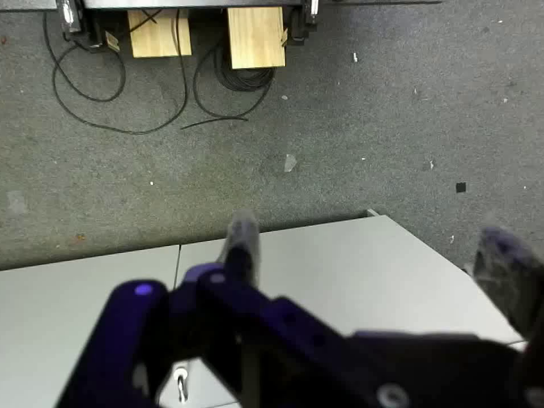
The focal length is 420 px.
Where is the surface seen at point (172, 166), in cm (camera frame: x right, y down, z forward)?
(-27.3, -10.4, 114.6)

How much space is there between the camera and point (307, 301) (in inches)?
30.03

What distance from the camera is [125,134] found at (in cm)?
111.0

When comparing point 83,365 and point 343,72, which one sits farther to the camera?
point 343,72

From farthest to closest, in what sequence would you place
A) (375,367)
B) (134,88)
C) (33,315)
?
1. (134,88)
2. (33,315)
3. (375,367)

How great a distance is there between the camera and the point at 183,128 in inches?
44.28

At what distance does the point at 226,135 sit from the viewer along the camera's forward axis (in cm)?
114.2

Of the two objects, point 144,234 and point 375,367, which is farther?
point 144,234

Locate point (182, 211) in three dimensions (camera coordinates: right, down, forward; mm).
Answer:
(-252, 22, 1178)

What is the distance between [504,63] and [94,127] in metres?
1.168

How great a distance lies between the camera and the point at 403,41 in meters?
1.143

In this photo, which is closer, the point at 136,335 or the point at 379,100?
the point at 136,335

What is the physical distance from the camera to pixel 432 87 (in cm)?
118.6

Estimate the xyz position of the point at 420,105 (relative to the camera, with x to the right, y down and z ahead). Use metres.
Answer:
(0.430, -0.285, 1.195)

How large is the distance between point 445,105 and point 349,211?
16.40 inches

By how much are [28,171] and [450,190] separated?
120.5cm

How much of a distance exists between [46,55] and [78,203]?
38.2cm

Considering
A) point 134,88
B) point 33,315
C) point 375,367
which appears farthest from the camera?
point 134,88

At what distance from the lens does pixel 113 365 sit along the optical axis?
0.083 m

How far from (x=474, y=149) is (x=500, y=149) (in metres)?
0.087

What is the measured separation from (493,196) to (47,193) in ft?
4.308

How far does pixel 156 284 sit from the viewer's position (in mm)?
109

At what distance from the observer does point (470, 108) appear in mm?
1219
